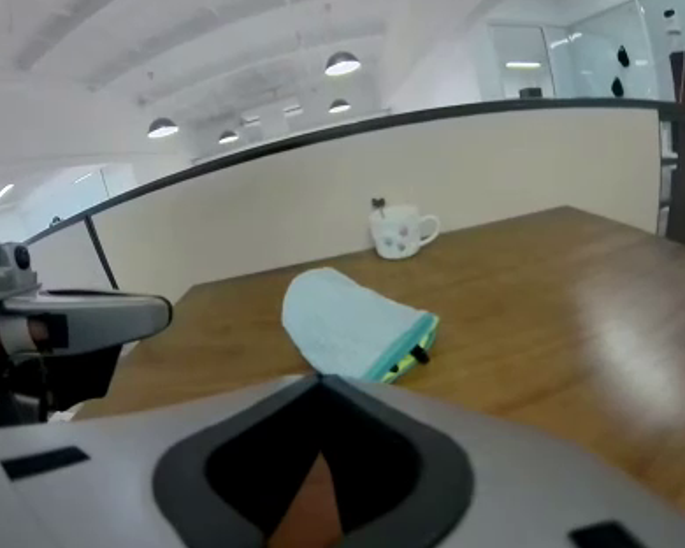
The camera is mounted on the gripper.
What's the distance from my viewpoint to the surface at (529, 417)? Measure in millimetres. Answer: 184 millimetres
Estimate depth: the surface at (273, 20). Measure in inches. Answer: 104.1 inches
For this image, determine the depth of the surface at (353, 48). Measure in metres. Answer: 3.470 metres
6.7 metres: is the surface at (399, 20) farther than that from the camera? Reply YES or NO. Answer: NO
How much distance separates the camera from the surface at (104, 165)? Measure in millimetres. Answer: 3359 millimetres
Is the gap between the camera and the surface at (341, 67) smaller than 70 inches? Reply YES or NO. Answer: NO
